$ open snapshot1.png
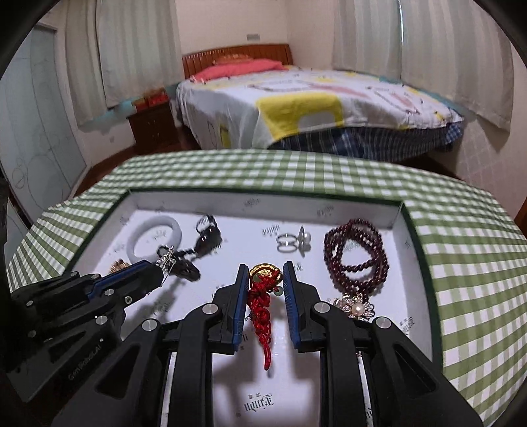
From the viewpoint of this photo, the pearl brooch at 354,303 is 127 mm away.
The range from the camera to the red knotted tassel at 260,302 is 117 mm.
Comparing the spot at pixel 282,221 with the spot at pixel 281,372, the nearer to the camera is the spot at pixel 281,372.
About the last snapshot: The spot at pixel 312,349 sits 65 mm from the camera.
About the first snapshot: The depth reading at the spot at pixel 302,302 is 84 mm.
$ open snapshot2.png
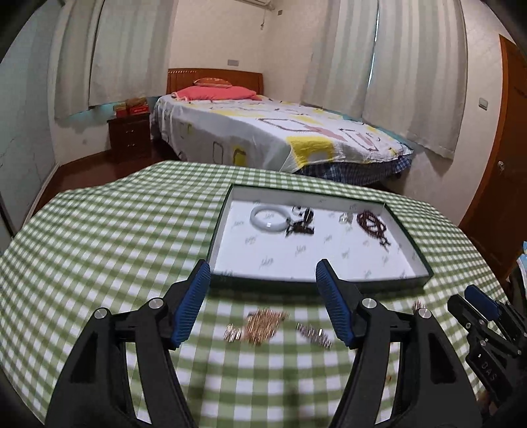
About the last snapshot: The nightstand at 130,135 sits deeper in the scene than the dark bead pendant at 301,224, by 1264 mm.
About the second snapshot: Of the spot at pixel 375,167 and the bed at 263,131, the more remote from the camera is the spot at pixel 375,167.
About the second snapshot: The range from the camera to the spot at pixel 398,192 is 1561 mm.
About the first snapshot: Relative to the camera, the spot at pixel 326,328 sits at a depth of 67 mm.
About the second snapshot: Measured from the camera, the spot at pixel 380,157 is 1005 mm away.
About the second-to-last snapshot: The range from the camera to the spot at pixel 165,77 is 1559 mm.
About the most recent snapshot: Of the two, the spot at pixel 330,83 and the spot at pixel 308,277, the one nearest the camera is the spot at pixel 308,277.
